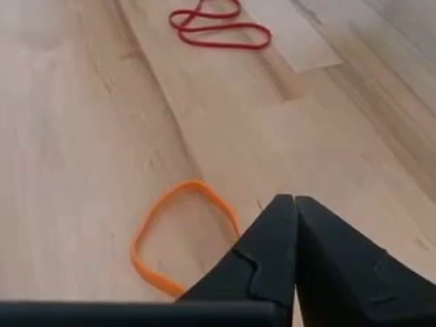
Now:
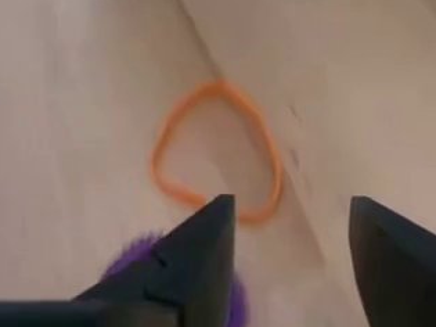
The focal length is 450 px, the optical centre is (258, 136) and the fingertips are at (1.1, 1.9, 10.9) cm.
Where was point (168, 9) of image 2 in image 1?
[155, 108]
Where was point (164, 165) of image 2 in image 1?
[144, 253]
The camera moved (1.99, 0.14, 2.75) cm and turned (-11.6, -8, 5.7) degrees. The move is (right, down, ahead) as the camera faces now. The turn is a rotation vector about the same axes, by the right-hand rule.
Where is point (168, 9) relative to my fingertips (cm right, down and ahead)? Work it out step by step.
In image 1: (155, 108)
Lens distortion: small
Corrected for the turn = (155, 108) rotated by (11.6, 8, -5.7) degrees = (211, 23)
Shift in x = 211 − 168 = 43 px
Pixels from centre = 211 − 258 = -47 px
Depth = (focal length × move right − pixels from centre × move ahead) ÷ shift = (450 × 1.99 − (-47) × 2.75) ÷ 43 = (895.5 − (-129.25)) ÷ 43 = 1024.75 ÷ 43 = 23.8 cm
Right of the camera = (x − centre x) × depth ÷ focal length = (168 − 258) × 23.8 ÷ 450 = -4.8 cm
Down from the camera = (y − centre y) × depth ÷ focal length = (9 − 136) × 23.8 ÷ 450 = -6.7 cm
Offset = (right, down, depth) − fingertips = (-4.8, -6.7, 23.8) − (1.1, 1.9, 10.9) = (-5.9, -8.6, 12.9) cm
Between the fingers? no
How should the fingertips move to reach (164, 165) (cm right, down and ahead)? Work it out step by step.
In image 1: (144, 253)
Lens distortion: small
Corrected for the turn = (144, 253) rotated by (11.6, 8, -5.7) degrees = (219, 165)
Shift in x = 219 − 164 = 55 px
Pixels from centre = 219 − 258 = -39 px
Depth = (focal length × move right − pixels from centre × move ahead) ÷ shift = (450 × 1.99 − (-39) × 2.75) ÷ 55 = (895.5 − (-107.25)) ÷ 55 = 1002.75 ÷ 55 = 18.2 cm
Right of the camera = (x − centre x) × depth ÷ focal length = (164 − 258) × 18.2 ÷ 450 = -3.8 cm
Down from the camera = (y − centre y) × depth ÷ focal length = (165 − 136) × 18.2 ÷ 450 = 1.2 cm
Offset = (right, down, depth) − fingertips = (-3.8, 1.2, 18.2) − (1.1, 1.9, 10.9) = (-4.9, -0.7, 7.3) cm
Between the fingers? no
